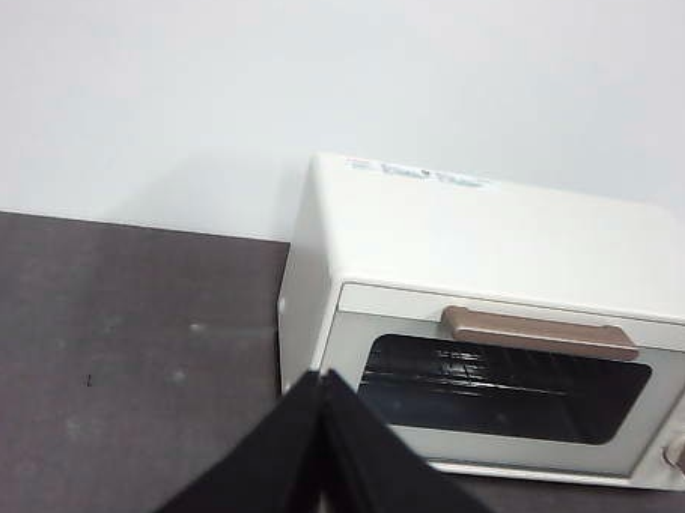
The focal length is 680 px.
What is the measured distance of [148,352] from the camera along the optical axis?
631 mm

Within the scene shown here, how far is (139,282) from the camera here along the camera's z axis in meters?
0.718

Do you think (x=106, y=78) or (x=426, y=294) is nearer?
(x=426, y=294)

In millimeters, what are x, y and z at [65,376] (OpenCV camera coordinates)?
(-237, 103, 581)

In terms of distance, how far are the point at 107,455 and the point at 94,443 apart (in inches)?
0.61

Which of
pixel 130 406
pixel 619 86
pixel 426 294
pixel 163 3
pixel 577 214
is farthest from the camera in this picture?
pixel 619 86

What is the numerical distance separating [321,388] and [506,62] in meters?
0.718

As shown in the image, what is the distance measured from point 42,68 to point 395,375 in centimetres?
48.3

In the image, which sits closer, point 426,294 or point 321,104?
point 426,294

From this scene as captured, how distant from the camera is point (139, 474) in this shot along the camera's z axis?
516mm

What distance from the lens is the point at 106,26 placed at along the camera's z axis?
2.246 feet

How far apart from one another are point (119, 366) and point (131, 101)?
0.961ft

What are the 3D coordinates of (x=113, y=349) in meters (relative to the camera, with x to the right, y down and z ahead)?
(-0.211, 0.086, 0.624)

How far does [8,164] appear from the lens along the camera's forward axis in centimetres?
74.3

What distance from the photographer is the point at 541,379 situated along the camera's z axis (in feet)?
1.951

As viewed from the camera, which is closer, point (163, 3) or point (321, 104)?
point (163, 3)

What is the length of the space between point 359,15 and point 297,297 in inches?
12.72

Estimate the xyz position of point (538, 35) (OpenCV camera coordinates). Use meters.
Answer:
(0.214, -0.242, 0.758)

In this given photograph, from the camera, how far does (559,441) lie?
57.4 cm

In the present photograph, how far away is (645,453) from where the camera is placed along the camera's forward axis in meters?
0.583

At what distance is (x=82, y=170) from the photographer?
76.1 centimetres

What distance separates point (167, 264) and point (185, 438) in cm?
25.4

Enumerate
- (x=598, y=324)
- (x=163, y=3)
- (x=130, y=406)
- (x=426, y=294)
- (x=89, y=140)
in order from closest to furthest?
(x=426, y=294)
(x=598, y=324)
(x=130, y=406)
(x=163, y=3)
(x=89, y=140)
